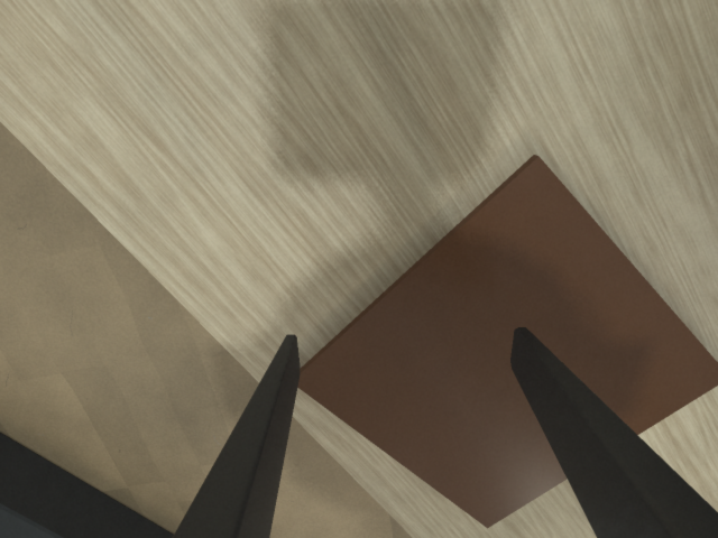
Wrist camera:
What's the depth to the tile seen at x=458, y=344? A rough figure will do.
13 cm

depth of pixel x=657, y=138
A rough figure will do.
11 cm

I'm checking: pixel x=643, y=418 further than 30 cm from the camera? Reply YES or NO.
NO

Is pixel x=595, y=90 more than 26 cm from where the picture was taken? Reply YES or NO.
NO

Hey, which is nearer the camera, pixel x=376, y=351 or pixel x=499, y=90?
Pixel x=499, y=90

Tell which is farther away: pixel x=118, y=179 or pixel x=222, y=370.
Pixel x=222, y=370

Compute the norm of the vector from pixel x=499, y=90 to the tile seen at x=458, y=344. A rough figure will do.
7 cm

